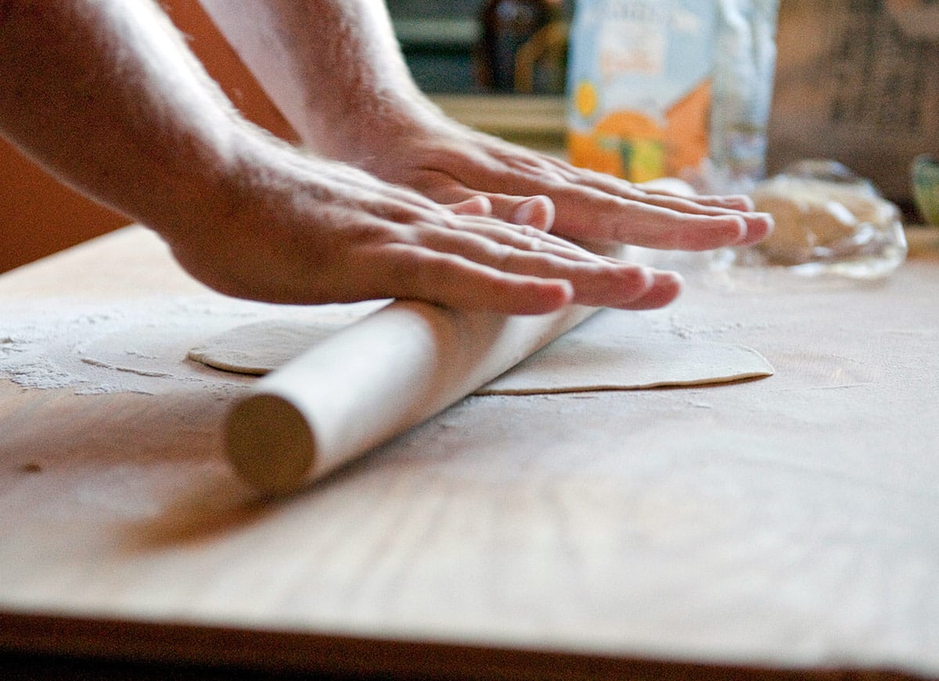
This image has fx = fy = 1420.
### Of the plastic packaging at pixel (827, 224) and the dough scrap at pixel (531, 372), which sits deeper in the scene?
The plastic packaging.

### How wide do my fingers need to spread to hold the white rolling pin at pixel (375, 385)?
That'd be about 4.1 centimeters.

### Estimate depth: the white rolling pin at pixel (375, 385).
Around 49.5 centimeters.

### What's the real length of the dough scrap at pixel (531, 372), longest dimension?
It's about 25.6 centimeters long.

